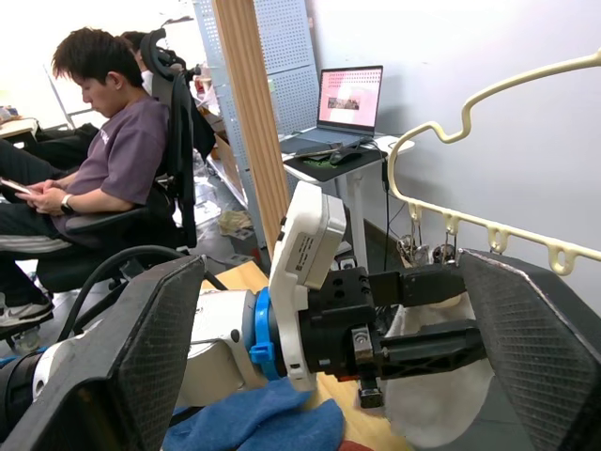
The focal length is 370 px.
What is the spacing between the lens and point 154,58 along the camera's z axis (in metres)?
1.257

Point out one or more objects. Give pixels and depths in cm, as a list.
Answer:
- grey sock [441,396]: 23.5 cm

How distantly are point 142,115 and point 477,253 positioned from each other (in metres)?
1.178

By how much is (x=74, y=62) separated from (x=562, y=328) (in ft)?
4.355

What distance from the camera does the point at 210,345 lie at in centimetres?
18.9

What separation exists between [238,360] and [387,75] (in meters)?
1.452

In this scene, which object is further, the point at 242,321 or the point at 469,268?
the point at 242,321

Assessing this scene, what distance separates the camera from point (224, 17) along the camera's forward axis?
1.095 ft

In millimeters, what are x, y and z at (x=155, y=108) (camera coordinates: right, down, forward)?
(-456, -358, 1144)

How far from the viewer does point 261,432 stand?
0.364m

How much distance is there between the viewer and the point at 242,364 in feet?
0.656

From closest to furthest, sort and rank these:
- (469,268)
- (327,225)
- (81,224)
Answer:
(469,268)
(327,225)
(81,224)

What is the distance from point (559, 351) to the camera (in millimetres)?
64

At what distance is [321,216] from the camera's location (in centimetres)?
15.9

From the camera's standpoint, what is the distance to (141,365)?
6.6 centimetres

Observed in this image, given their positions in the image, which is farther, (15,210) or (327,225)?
(15,210)

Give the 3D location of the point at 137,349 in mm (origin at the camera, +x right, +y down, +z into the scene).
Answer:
(-29, 22, 65)

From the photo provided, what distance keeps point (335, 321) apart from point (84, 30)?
4.131ft
